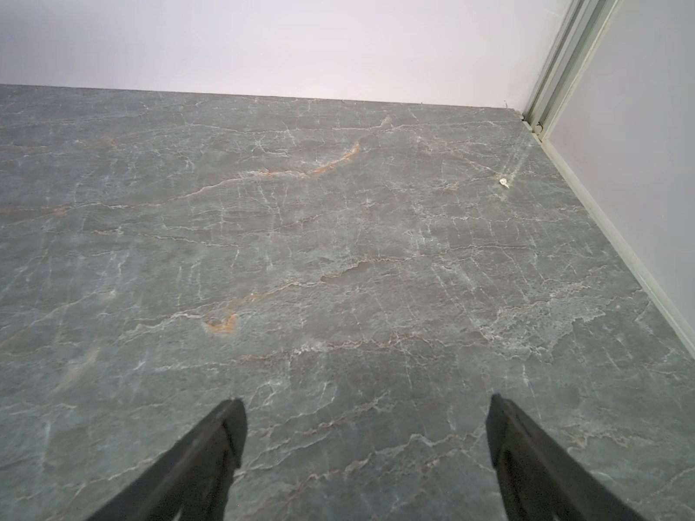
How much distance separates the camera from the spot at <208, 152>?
309 millimetres
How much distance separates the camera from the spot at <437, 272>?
220 millimetres
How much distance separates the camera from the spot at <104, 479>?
144 millimetres
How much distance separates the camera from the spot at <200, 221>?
248 millimetres
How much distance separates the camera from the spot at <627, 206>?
270 millimetres
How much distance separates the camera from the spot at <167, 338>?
187 millimetres
